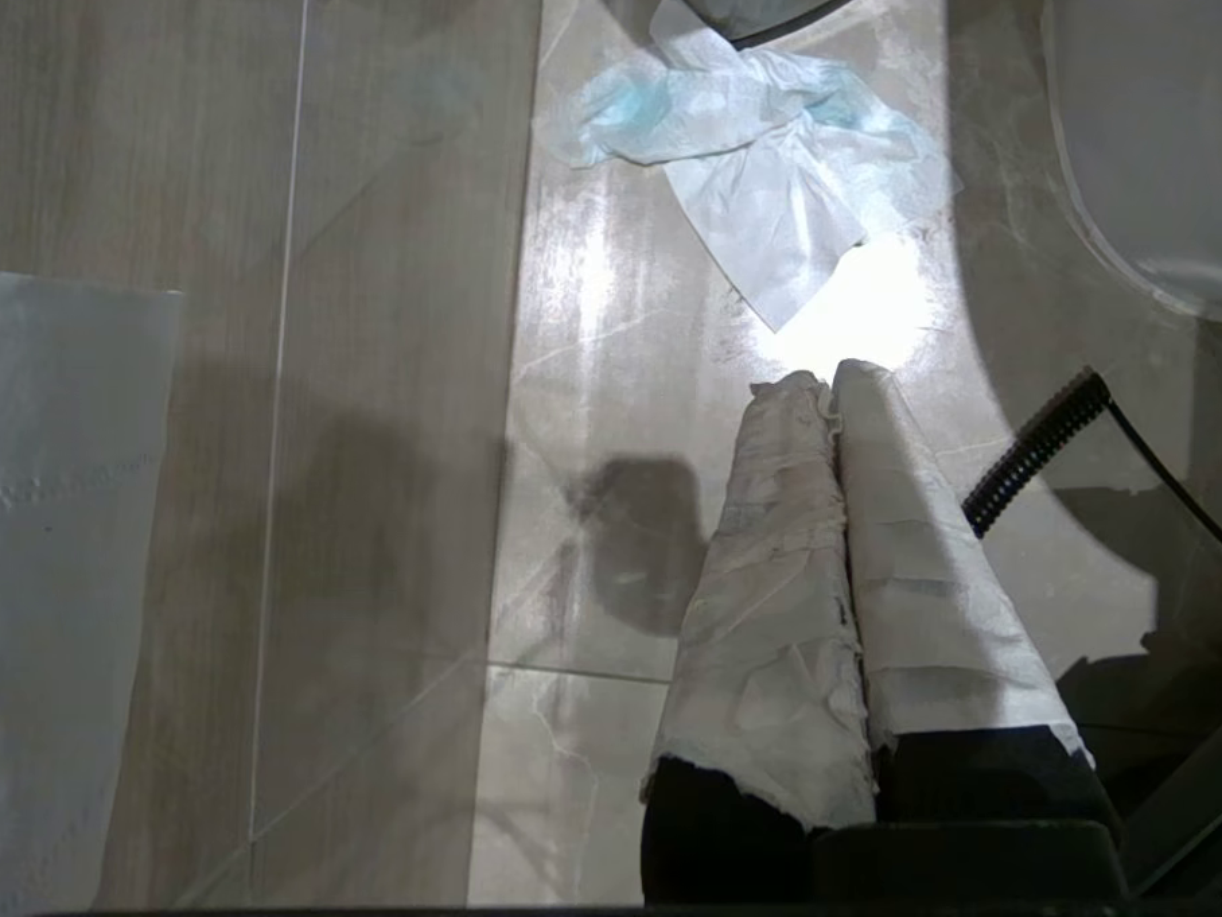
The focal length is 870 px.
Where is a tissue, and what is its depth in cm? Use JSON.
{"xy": [804, 167], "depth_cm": 58.1}
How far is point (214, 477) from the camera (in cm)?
29.2
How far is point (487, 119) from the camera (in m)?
0.510
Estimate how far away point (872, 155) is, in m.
0.586
